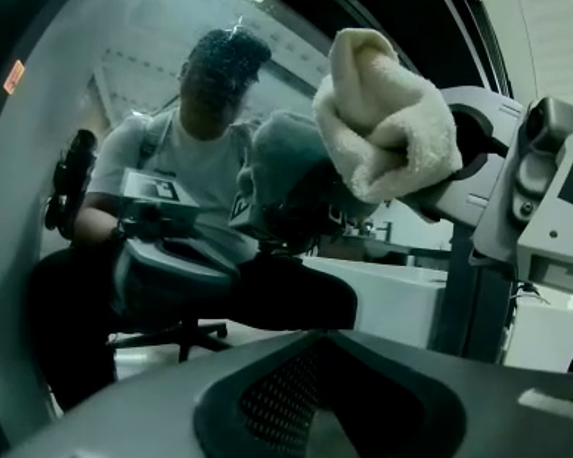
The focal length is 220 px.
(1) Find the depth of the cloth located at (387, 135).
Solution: About 8.6 centimetres from the camera.
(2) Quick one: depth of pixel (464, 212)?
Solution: 9.4 centimetres.
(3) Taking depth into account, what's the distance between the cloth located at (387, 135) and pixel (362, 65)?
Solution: approx 3.5 centimetres
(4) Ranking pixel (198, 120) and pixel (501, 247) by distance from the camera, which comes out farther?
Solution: It would be pixel (198, 120).
